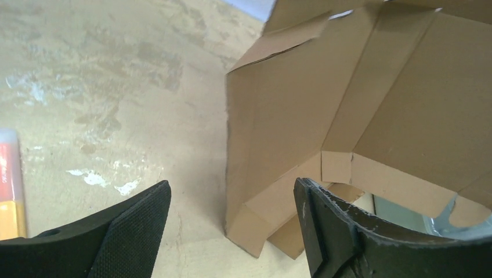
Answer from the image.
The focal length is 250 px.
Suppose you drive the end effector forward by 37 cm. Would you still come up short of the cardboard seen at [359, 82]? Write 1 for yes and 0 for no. 0
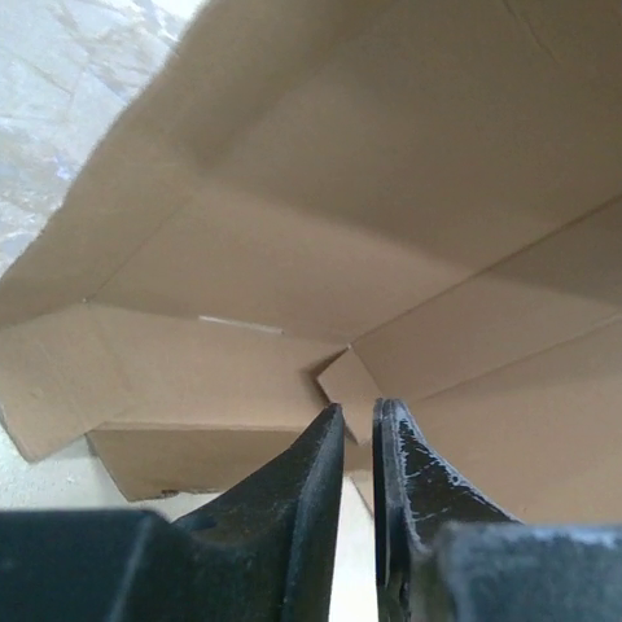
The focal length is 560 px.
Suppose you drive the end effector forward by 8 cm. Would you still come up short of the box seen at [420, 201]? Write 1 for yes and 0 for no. 1
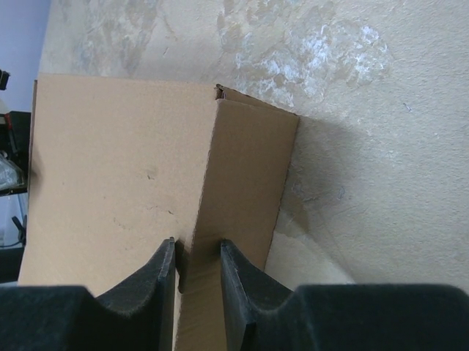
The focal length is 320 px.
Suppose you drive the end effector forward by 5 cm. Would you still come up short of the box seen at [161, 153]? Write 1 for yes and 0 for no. 0
